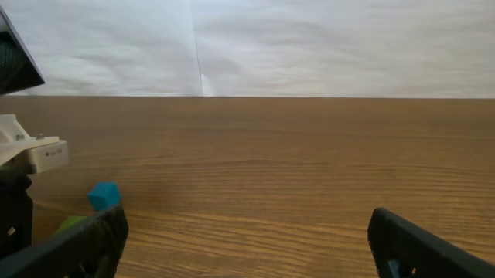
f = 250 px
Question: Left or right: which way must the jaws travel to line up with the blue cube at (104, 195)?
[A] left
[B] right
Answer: A

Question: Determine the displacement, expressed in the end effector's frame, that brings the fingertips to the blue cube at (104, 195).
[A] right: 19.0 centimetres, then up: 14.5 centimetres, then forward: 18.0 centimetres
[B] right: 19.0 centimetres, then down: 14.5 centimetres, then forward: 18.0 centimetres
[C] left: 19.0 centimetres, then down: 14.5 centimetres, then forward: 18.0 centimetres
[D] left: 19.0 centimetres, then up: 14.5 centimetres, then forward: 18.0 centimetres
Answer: C

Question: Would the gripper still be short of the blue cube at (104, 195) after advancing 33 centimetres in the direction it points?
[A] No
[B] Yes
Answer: A

